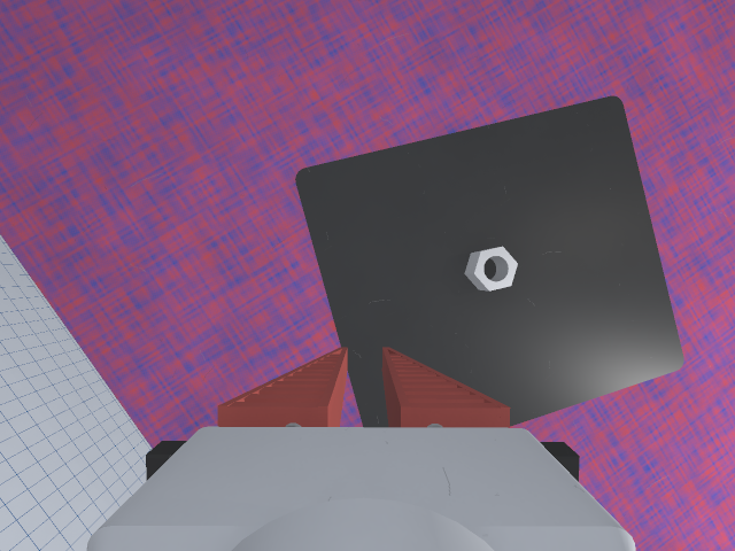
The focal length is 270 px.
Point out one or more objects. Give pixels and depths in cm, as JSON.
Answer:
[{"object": "nut", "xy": [501, 264], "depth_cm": 26.4}]

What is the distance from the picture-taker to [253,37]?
10.02 inches

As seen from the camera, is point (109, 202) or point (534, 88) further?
point (534, 88)

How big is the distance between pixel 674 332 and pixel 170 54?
584mm

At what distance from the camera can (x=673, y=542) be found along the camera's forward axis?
296 mm

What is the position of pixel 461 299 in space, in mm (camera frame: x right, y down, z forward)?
(95, 24, 271)

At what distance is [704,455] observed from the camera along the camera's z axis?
29.9 centimetres

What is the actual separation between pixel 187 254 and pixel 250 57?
19.6 cm

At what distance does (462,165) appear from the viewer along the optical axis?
0.27 m

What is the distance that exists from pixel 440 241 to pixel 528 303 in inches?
4.47

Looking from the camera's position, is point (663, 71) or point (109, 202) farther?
point (663, 71)

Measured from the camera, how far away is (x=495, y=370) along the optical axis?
274 millimetres

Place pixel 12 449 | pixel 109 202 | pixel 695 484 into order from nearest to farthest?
pixel 109 202 < pixel 12 449 < pixel 695 484

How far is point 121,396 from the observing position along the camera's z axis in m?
0.25

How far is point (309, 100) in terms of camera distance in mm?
259

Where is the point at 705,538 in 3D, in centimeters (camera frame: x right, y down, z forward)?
(37.9, 29.5, 29.9)

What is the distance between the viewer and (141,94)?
0.25 m

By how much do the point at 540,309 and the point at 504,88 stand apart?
23.1 centimetres
